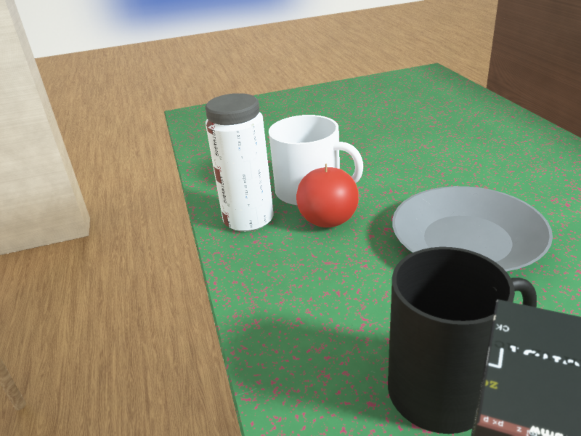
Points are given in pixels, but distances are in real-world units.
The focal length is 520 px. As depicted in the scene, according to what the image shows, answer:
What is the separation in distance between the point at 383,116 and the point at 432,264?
532 mm

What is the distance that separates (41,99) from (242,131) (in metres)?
1.449

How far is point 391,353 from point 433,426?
60 mm

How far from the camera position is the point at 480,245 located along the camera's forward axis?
562mm

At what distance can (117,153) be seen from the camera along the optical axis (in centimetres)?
265.1

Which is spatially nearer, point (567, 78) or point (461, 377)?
point (461, 377)

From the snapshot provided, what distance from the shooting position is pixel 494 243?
1.845 feet

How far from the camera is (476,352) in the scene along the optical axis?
33.8 cm

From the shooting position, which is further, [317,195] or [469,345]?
[317,195]

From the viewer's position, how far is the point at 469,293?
15.70 inches

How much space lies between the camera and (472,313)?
406 millimetres

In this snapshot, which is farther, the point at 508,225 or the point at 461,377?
the point at 508,225

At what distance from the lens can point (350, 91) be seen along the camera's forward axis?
0.991 metres

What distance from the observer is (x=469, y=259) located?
1.257ft

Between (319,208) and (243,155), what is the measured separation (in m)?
0.103

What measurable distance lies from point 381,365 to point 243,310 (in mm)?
146

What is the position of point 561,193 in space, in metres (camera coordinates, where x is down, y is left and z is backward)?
(-0.030, -0.336, -0.642)

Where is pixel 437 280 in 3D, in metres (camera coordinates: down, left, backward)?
(0.049, -0.115, -0.404)

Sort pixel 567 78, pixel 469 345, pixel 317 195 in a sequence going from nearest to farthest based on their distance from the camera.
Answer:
pixel 469 345
pixel 317 195
pixel 567 78

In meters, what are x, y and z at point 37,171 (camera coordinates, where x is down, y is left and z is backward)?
(-0.164, 0.900, -1.843)

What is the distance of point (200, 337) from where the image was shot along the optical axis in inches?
60.37

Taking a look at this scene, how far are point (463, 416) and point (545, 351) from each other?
185mm

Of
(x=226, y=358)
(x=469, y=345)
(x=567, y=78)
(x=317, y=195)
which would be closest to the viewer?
(x=469, y=345)
